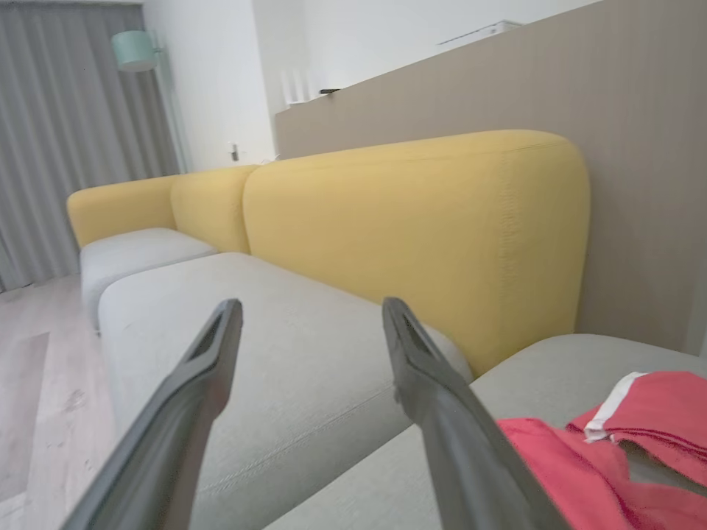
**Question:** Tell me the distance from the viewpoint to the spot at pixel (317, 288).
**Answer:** Around 0.913 m

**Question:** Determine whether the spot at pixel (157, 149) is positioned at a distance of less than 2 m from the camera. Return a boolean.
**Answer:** False

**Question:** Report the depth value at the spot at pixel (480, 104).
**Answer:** Around 0.926 m

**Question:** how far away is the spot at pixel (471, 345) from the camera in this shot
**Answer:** Around 0.706 m

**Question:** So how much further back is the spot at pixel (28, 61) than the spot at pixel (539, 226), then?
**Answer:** Around 1.710 m

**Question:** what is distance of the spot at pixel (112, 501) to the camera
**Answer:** Around 0.048 m

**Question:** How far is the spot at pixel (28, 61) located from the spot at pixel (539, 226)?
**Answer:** Around 3.519 m

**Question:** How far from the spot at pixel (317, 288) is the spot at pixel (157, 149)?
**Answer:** Around 2.901 m

